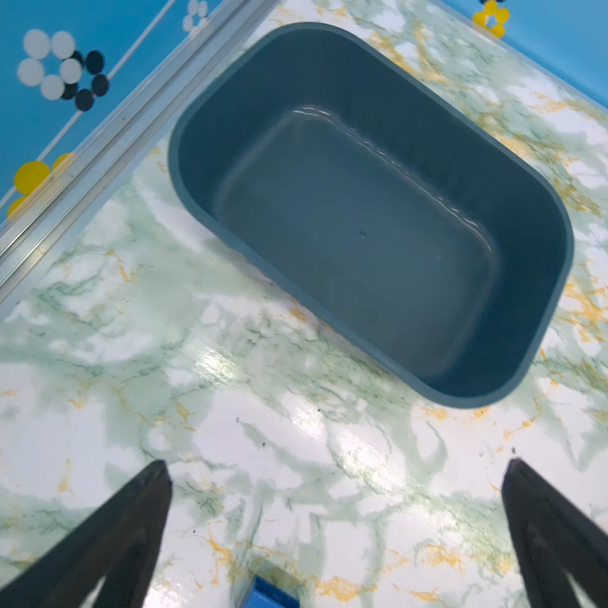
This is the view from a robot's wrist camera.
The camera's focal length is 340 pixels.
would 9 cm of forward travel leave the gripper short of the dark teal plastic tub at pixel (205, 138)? Yes.
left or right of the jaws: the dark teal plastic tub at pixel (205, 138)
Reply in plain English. Relative to the end effector, the dark teal plastic tub at pixel (205, 138) falls on the left.
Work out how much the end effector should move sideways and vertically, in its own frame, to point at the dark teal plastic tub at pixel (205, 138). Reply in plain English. The in-plane displacement from the gripper axis to the dark teal plastic tub at pixel (205, 138) amounts to 8.0 cm to the left and 6.8 cm up.
